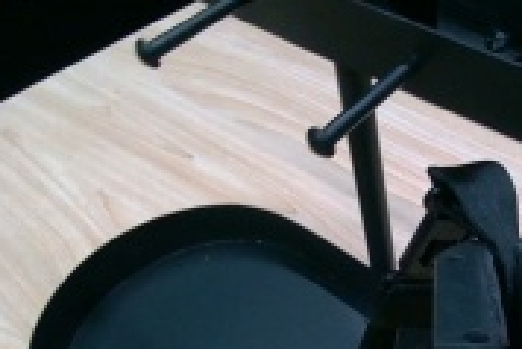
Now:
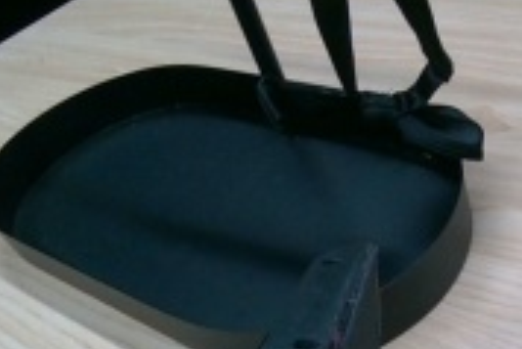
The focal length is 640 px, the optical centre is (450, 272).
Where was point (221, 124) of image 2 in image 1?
[307, 289]
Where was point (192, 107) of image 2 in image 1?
[275, 249]
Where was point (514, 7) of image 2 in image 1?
out of view
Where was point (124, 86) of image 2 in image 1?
[206, 216]
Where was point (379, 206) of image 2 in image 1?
out of view
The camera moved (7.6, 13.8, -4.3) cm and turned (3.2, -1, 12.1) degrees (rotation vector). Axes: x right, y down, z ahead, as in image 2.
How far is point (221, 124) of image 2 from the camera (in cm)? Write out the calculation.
Same point in image 1: (307, 289)
Lens distortion: small
With the camera's turn undone = (307, 289) rotated by (-3.2, 1, -12.1) degrees = (329, 353)
Parallax in y = 353 - 124 = 229 px
Pixels from centre = 353 - 272 = 81 px
Depth = (focal length × move down - pixels from centre × move ahead) / parallax = (640 × 13.8 - 81 × (-4.3)) / 229 = (8832 - (-348.3)) / 229 = 9180.3 / 229 = 40.1 cm
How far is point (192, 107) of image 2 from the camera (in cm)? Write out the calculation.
Same point in image 1: (275, 249)
Lens distortion: small
With the camera's turn undone = (275, 249) rotated by (-3.2, 1, -12.1) degrees = (290, 320)
Parallax in y = 320 - 107 = 213 px
Pixels from centre = 320 - 272 = 48 px
Depth = (focal length × move down - pixels from centre × move ahead) / parallax = (640 × 13.8 - 48 × (-4.3)) / 213 = (8832 - (-206.4)) / 213 = 9038.4 / 213 = 42.4 cm
